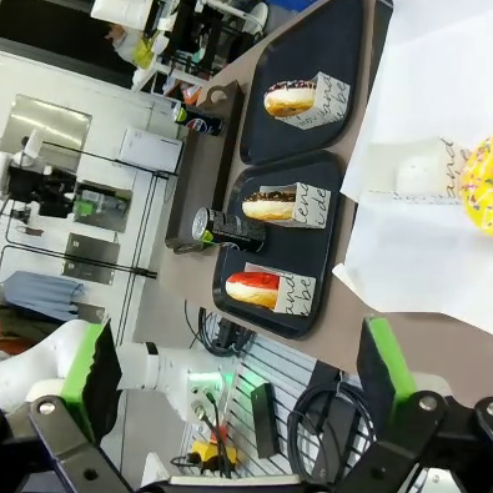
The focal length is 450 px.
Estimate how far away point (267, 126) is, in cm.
82.7
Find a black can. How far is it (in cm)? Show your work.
Pixel: (214, 226)
Edges: (194, 222), (264, 241)
Span in the image = √((264 - 194)² + (241 - 222)²) = 73 px
Physical span ≈ 11.9 cm
Distance from the camera = focal length × physical span / span in the image = 450 × 11.9 / 73 = 73.4 cm
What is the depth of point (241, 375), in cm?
98.0
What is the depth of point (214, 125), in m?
1.018
